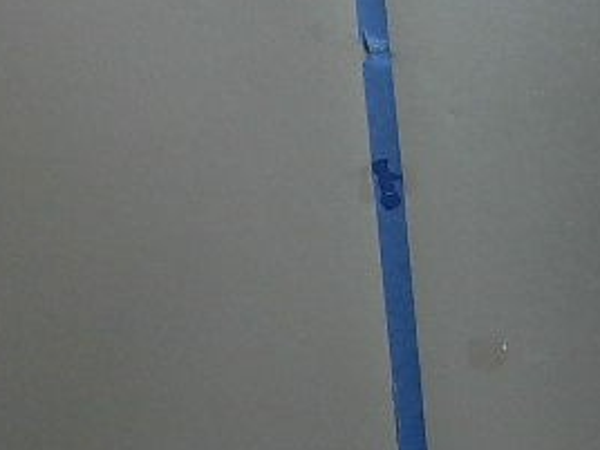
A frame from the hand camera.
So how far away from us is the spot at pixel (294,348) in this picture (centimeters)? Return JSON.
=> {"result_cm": 36.3}
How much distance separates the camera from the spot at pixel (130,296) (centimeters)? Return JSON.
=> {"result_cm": 35.5}
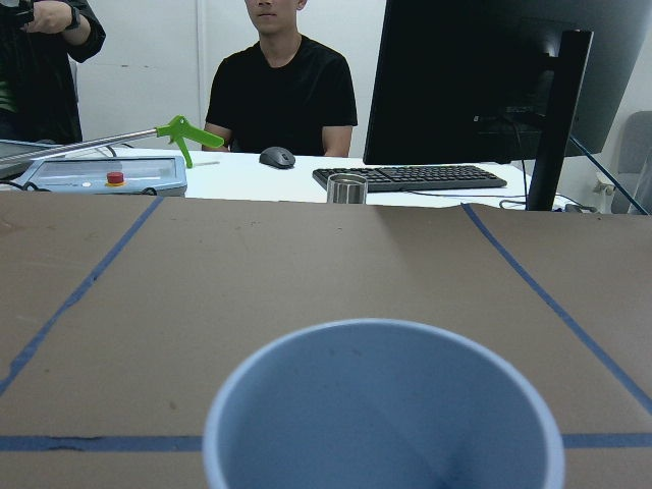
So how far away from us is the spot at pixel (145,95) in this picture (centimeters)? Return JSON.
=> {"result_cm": 235.0}
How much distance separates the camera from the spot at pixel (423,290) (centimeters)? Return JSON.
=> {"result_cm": 42.1}
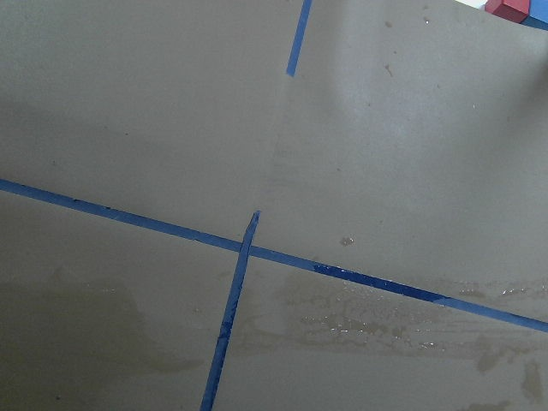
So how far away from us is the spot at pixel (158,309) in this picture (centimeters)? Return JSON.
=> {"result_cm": 36.0}
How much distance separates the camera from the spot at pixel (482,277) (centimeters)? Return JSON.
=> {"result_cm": 43.4}
